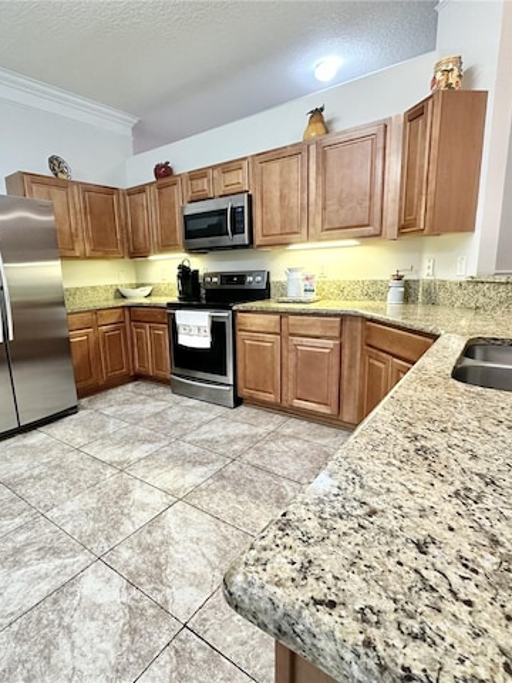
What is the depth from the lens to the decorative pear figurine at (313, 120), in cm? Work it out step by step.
Edges: (315, 107), (315, 138)
Real size parallel to the image plane ≈ 23.8 cm
Size in pixels = 138 − 107 = 31 px
Focal length ≈ 370 px
Distance from the camera = focal length × real size / size in pixels = 370 × 23.8 / 31 = 284.1 cm
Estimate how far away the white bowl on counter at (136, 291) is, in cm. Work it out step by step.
Edges: (117, 291), (152, 289)
Real size parallel to the image plane ≈ 39.4 cm
Size in pixels = √((152 − 117)² + (291 − 289)²) = 35 px
Distance from the camera = focal length × real size / size in pixels = 370 × 39.4 / 35 = 416.5 cm
